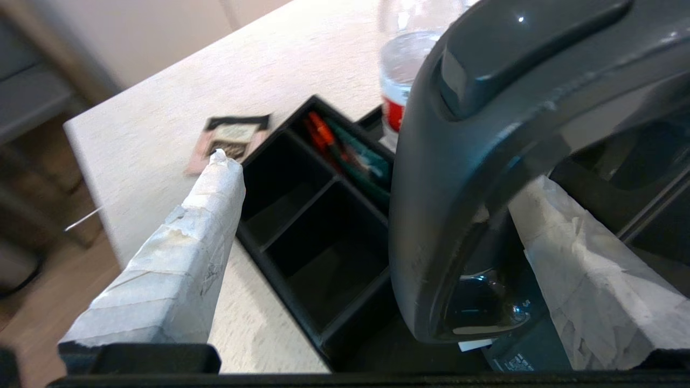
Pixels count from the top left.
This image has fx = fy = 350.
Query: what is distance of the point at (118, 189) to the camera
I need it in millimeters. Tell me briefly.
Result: Somewhere near 405 mm.
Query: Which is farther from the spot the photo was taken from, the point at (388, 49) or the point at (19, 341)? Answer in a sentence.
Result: The point at (19, 341) is more distant.
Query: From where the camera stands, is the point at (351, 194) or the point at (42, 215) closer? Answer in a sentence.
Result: I'd say the point at (351, 194).
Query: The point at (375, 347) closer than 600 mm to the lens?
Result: yes
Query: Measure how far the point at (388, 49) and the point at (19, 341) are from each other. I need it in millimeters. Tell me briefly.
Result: About 1637 mm, straight-line.
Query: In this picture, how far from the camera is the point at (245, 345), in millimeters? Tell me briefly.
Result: Maybe 271 mm.
